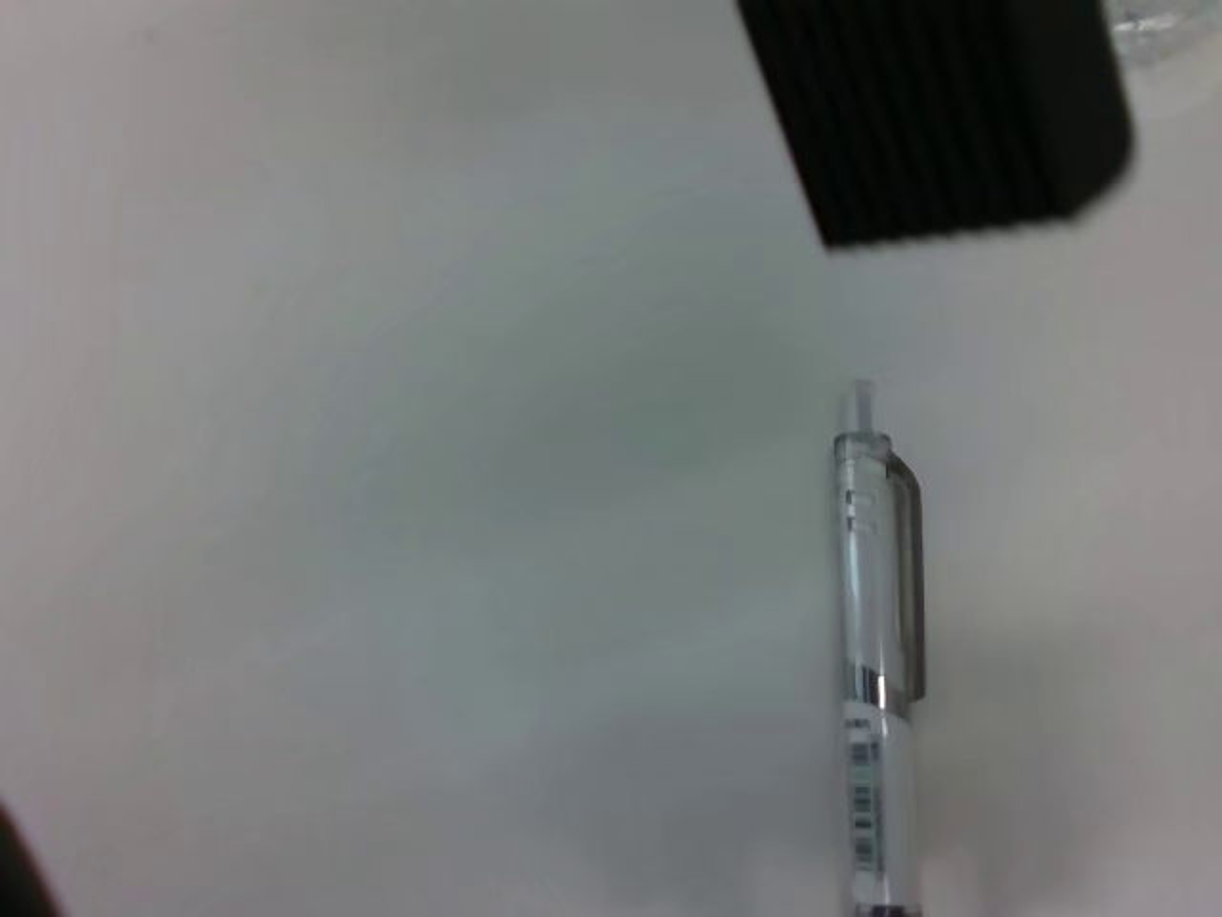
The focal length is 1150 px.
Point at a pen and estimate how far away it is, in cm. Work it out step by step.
Location: (875, 486)
Edge pixels: (844, 651), (922, 648)
Span in the image = sqrt((922 - 844)^2 + (651 - 648)^2) = 78 px
Real span: about 1.4 cm
Depth = focal length * real span / span in the image = 1150 * 1.4 / 78 = 20.6 cm
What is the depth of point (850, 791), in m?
0.20
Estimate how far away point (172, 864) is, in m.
0.21
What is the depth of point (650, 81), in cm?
24.6
